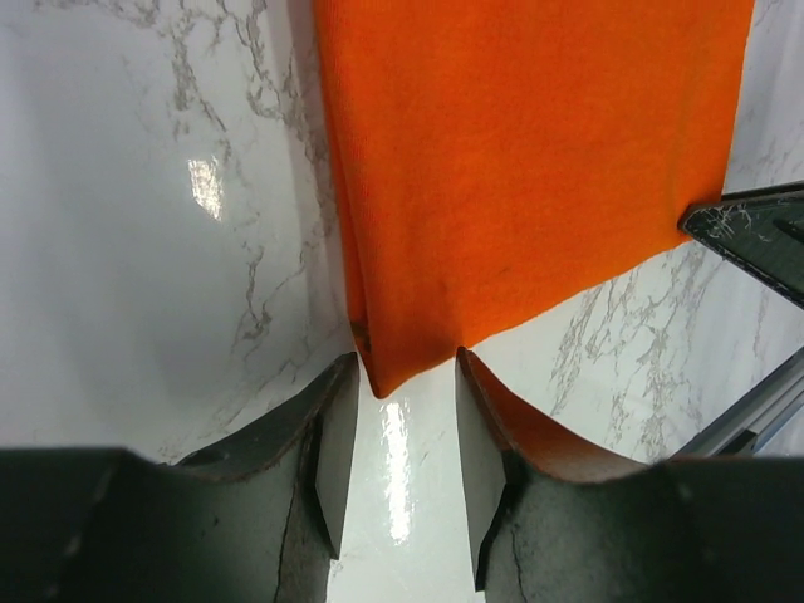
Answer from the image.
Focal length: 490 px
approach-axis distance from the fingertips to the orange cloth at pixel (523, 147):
2 inches.
